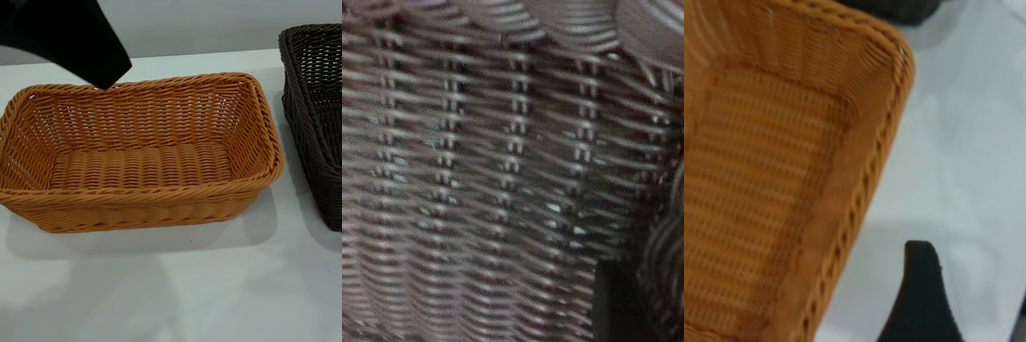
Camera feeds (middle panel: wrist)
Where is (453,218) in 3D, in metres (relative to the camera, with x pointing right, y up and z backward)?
(-0.021, -0.017, -0.155)

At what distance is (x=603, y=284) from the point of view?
0.113 metres

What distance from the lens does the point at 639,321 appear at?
0.304 ft

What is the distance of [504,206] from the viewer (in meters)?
0.151

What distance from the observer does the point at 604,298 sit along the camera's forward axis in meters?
0.106

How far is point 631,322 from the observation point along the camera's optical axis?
9.2 centimetres

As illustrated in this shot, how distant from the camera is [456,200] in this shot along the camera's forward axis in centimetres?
15.3

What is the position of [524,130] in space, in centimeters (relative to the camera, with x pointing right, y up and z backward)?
(0.4, 1.3, -14.1)

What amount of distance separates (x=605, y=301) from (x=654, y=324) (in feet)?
0.044

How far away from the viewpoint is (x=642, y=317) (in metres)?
0.094

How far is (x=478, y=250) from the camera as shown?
0.518 ft

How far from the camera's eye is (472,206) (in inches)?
6.02

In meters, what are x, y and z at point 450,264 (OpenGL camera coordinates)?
(-0.023, -0.035, -0.160)
